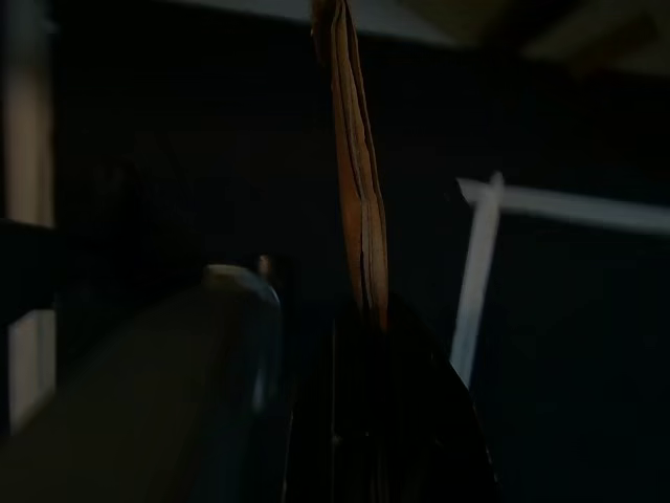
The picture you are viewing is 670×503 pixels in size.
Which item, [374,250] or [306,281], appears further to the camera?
[306,281]

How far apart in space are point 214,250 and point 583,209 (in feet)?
1.816

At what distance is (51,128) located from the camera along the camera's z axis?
0.603 m

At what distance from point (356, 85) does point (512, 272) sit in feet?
2.042

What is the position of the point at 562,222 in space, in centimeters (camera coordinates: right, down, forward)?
(34.4, -3.5, 63.3)

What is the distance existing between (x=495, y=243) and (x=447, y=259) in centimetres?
7.7

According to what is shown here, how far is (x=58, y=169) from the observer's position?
0.611 meters

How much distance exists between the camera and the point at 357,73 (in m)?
0.083

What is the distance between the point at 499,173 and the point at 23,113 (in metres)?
0.693

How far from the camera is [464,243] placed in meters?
0.630

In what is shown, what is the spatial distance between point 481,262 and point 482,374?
0.178 m

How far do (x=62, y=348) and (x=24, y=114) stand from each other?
34.5 centimetres

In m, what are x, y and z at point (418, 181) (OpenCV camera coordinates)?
(0.122, -0.094, 0.618)

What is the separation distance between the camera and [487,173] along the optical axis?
625 mm

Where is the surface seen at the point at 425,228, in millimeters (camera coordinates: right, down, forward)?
(134, -25, 622)

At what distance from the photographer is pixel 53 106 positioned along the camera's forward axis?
0.599 metres

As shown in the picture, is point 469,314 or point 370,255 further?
point 469,314

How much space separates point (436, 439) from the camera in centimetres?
6.5

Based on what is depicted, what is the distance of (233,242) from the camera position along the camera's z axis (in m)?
0.622

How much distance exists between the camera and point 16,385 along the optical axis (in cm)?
64.8

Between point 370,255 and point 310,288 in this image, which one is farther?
point 310,288
